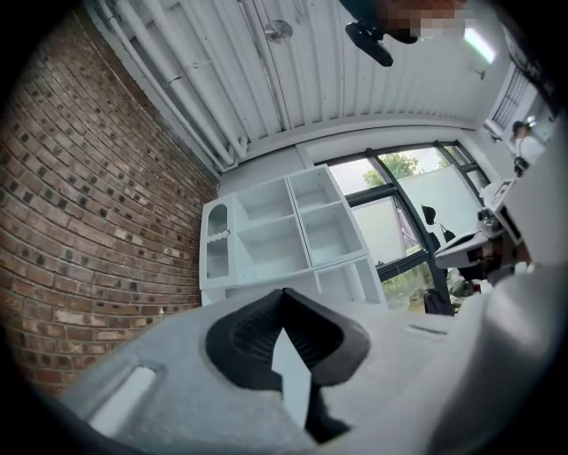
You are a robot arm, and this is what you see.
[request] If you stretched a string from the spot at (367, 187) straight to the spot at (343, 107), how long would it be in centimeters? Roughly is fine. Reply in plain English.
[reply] Going straight from the spot at (367, 187) to the spot at (343, 107) covers 108 centimeters.
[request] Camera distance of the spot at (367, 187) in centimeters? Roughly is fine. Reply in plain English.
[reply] Relative to the camera, the spot at (367, 187) sits at a depth of 146 centimeters.
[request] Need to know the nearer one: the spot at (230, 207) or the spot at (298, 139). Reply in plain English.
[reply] Of the spot at (230, 207) and the spot at (298, 139), nearest the camera position is the spot at (230, 207).
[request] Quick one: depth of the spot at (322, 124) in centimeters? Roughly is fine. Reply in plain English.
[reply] The camera is separated from the spot at (322, 124) by 141 centimeters.
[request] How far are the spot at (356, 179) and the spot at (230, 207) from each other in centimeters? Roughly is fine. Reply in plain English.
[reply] The distance separating the spot at (356, 179) and the spot at (230, 207) is roughly 152 centimeters.
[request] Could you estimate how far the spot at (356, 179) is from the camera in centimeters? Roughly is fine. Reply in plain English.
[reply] The camera is separated from the spot at (356, 179) by 154 centimeters.
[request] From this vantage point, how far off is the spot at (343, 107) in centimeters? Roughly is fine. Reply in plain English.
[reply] The range from the camera to the spot at (343, 107) is 127 centimeters.
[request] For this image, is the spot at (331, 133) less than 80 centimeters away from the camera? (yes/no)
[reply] No
